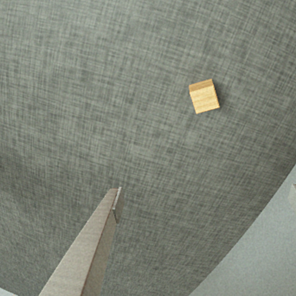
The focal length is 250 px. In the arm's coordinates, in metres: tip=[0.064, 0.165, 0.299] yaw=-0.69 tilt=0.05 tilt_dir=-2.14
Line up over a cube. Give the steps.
Cube: at (203, 96)
Where the gripper would land: (192, 69)
Gap right in the picture ≈ 0.013 m
Gap up in the picture ≈ -0.023 m
Picture right, in the arm's axes = (cos(yaw), sin(yaw)) = (cos(-0.69), sin(-0.69)) = (0.771, -0.637)
Picture up, in the arm's axes = (-sin(yaw), cos(yaw)) = (0.637, 0.771)
Move = gap right × picture right + gap up × picture up = 0.013 × (0.771, -0.637) + (-0.023) × (0.637, 0.771) = (-0.005, -0.026) m
New position = tip + move = (0.064, 0.165) + (-0.005, -0.026) = (0.059, 0.139) m
Length of the move = √((-0.005)² + (-0.026)²) = 0.026 m
Lined up to begin with (within 0.02 m)? 0.026 ≥ 0.02, so no
